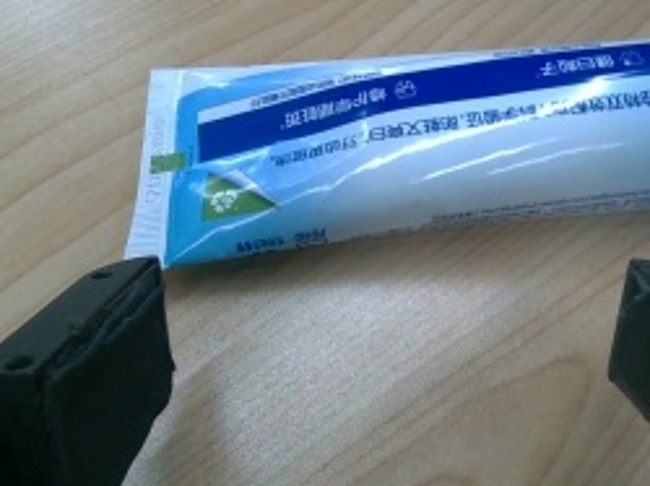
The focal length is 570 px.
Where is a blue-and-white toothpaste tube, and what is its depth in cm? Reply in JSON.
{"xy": [315, 152], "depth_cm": 12.2}
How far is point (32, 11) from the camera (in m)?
0.163
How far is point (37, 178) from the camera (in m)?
0.138
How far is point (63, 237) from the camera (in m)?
0.131
